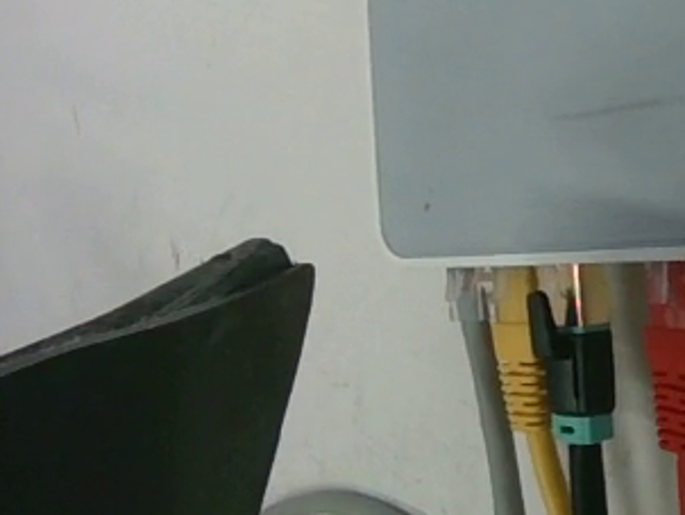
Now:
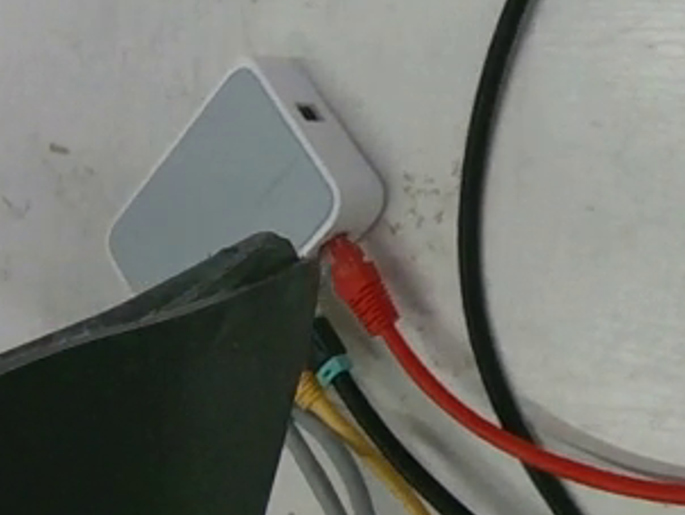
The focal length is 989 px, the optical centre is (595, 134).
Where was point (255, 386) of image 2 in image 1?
on the gripper
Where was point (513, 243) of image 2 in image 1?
out of view
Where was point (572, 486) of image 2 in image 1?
out of view
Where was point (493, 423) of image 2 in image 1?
out of view
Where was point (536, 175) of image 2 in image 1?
out of view
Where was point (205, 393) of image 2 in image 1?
on the gripper
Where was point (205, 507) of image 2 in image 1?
on the gripper
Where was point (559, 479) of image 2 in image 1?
out of view
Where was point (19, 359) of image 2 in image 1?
on the gripper
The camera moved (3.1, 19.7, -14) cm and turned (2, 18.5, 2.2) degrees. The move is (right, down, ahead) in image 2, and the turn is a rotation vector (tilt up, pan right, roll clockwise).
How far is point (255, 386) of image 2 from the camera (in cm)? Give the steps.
Match in image 1: it moves with the camera, so can't triangulate
Estimated depth ≈ 12.6 cm
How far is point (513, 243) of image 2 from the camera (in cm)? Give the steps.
Match in image 1: out of view, so can't triangulate
Estimated depth ≈ 31.5 cm
